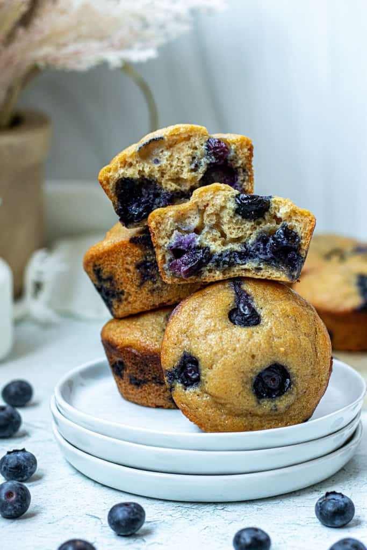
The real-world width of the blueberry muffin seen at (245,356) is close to three inches.
